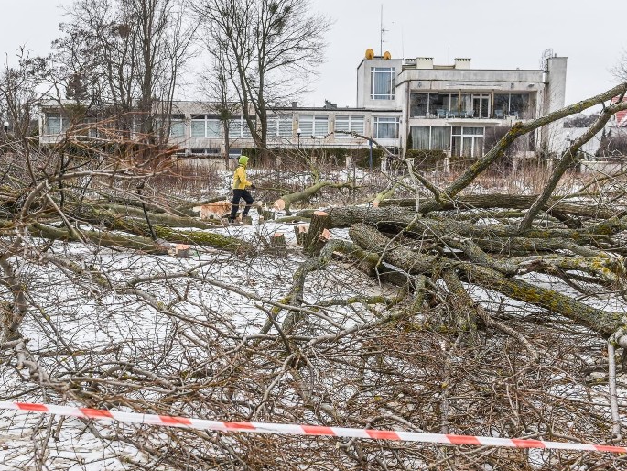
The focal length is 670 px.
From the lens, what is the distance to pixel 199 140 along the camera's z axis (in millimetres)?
37502

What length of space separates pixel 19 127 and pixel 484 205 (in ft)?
18.1

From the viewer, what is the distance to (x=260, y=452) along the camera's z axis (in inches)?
107

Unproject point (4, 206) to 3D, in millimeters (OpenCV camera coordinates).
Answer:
(-2840, -265, 5991)

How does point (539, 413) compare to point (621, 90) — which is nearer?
point (539, 413)

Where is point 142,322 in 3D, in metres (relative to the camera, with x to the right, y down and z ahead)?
(-1.40, 0.71, 5.37)

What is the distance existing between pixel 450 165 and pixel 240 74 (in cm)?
1271

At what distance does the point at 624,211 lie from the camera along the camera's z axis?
6.50m

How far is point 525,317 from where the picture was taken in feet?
17.3

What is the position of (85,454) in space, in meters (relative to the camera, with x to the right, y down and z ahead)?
(-1.10, 1.06, 3.16)

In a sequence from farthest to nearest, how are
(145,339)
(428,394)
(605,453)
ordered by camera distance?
(145,339), (428,394), (605,453)

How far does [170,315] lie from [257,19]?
1011 inches

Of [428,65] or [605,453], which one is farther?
[428,65]

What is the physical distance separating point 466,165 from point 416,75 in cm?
2211

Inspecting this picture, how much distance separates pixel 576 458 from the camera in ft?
9.05

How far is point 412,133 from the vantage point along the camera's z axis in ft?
127

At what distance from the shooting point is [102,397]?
103 inches

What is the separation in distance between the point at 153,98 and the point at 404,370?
19.6 meters

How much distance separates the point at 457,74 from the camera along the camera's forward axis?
1539 inches

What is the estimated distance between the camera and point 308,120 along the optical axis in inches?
1521

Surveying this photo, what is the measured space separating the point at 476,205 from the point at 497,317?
10.8ft

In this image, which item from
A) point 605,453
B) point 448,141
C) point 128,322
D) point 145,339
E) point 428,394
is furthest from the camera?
point 448,141
